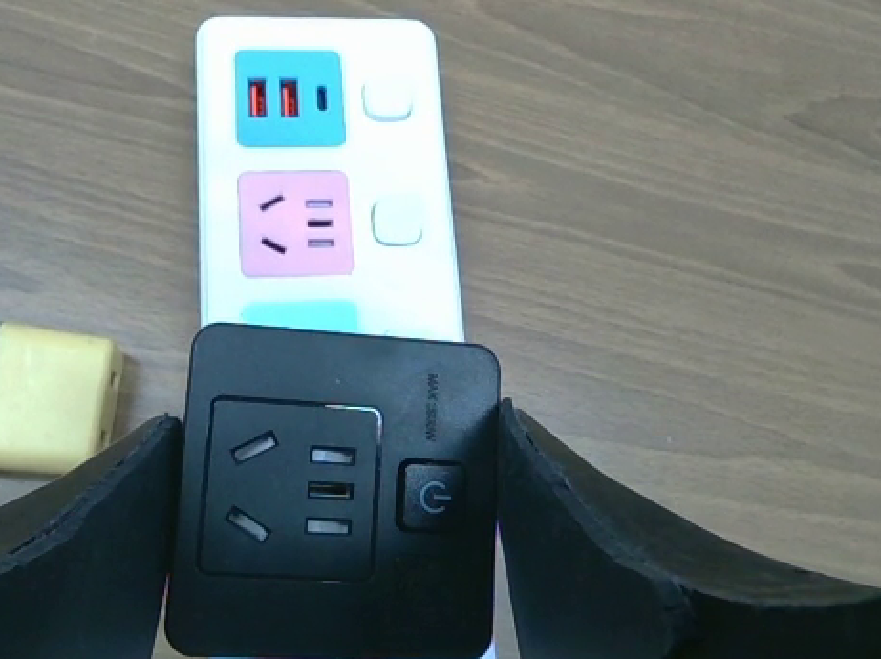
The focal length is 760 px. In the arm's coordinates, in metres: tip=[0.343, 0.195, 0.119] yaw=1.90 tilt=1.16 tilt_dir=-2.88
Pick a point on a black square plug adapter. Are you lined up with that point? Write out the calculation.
Black square plug adapter: at (333, 516)
Where the gripper would land if lowered vertically: (338, 431)
Gap right in the image ≈ -0.003 m
Gap up in the image ≈ -0.017 m
Image right, in the arm's axes = (cos(yaw), sin(yaw)) = (cos(1.90), sin(1.90)) = (-0.323, 0.946)
Image up, in the arm's axes = (-sin(yaw), cos(yaw)) = (-0.946, -0.323)
Move = gap right × image right + gap up × image up = -0.003 × (-0.323, 0.946) + (-0.017) × (-0.946, -0.323) = (0.017, 0.003) m
Target = tip + move = (0.343, 0.195) + (0.017, 0.003) = (0.360, 0.198) m
Distance to move = √(0.017² + 0.003²) = 0.017 m
Lined up (within 0.02 m)? 0.017 < 0.02, so yes
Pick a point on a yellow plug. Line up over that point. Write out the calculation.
Yellow plug: at (29, 398)
Where the gripper would land if lowered vertically: (338, 431)
Gap right in the image ≈ -0.080 m
Gap up in the image ≈ 0.019 m
Image right, in the arm's axes = (cos(yaw), sin(yaw)) = (cos(1.90), sin(1.90)) = (-0.323, 0.946)
Image up, in the arm's axes = (-sin(yaw), cos(yaw)) = (-0.946, -0.323)
Move = gap right × image right + gap up × image up = -0.080 × (-0.323, 0.946) + 0.019 × (-0.946, -0.323) = (0.008, -0.082) m
Target = tip + move = (0.343, 0.195) + (0.008, -0.082) = (0.351, 0.113) m
Distance to move = √(0.008² + (-0.082)²) = 0.082 m
Lined up before the move (within 0.02 m)? 0.082 ≥ 0.02, so no
